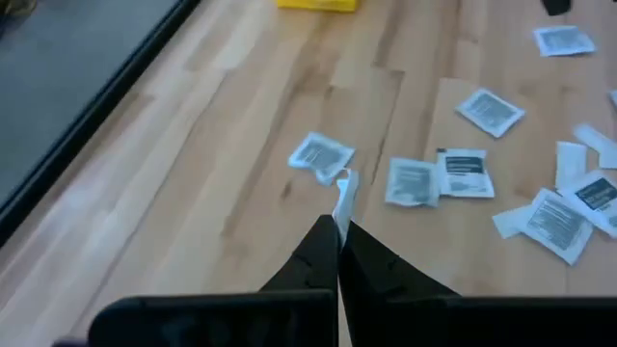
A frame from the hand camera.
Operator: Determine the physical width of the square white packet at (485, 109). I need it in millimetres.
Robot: 53 millimetres
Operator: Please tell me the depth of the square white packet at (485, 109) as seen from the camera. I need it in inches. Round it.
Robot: 14 inches
